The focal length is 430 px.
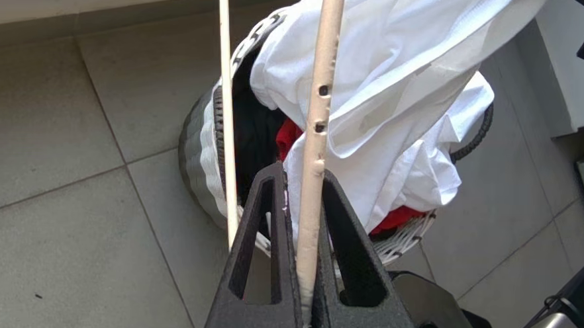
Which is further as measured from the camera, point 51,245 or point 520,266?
point 520,266

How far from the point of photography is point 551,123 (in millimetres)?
1481

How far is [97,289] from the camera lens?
2.147ft

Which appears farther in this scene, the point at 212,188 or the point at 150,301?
the point at 150,301

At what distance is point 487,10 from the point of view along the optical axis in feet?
1.171

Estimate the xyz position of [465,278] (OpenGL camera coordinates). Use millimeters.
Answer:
(449, -298, -1143)

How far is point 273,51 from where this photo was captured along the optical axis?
444mm

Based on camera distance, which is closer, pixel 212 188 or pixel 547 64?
pixel 212 188

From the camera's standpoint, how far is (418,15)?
37.4 cm

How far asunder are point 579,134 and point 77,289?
1.645 metres

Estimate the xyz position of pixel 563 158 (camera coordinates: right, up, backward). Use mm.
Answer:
(894, 15, -1505)

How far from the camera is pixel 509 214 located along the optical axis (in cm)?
129.2

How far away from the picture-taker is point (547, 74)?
1.452 m

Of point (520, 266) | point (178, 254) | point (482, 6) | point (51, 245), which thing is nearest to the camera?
point (482, 6)

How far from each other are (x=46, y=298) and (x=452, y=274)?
93.1cm

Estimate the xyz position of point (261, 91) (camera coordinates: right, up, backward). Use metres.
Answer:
(-0.034, 0.079, -0.477)

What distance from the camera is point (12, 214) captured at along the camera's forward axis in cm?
61.0

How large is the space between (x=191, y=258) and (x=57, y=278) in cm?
22.1

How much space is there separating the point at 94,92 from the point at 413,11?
551 mm

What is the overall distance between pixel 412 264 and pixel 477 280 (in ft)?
0.807

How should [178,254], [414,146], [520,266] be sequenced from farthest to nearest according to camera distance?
[520,266] > [178,254] > [414,146]

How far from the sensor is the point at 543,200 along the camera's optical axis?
1402mm

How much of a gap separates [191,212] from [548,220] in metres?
1.166
